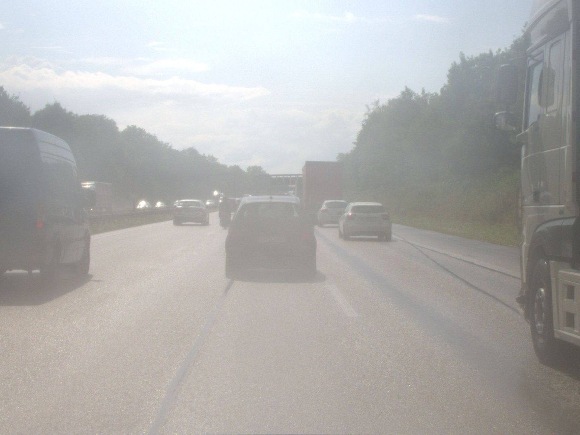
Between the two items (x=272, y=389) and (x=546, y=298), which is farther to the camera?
(x=546, y=298)

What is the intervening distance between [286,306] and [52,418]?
899 cm

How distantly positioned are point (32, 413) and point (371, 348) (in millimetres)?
4608

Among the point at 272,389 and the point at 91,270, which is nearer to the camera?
the point at 272,389

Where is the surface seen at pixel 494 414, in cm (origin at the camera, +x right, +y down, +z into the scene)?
(144, 137, 873)

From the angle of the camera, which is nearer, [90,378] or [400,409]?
[400,409]

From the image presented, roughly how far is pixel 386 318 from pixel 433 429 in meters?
7.58

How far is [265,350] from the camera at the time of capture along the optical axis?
40.7 feet

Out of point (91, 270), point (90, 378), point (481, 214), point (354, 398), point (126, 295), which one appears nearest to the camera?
point (354, 398)

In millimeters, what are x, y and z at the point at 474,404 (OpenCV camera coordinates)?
(1341, 1354, 9056)

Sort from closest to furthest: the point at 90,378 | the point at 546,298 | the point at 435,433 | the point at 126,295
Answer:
the point at 435,433 → the point at 90,378 → the point at 546,298 → the point at 126,295

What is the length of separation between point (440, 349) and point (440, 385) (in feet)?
8.25

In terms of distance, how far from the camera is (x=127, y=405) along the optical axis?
9.03 meters

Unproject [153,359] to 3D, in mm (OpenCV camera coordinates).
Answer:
(-1265, 1301, 11499)

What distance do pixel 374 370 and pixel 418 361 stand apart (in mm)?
535

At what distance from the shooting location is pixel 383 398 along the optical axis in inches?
372

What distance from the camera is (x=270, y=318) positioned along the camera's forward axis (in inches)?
609

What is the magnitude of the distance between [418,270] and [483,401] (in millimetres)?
16677

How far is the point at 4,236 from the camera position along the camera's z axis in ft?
61.8

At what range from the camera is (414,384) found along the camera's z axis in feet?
33.1

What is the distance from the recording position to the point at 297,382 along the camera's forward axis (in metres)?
10.2

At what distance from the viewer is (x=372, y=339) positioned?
13.3 meters

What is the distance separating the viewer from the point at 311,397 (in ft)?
31.4
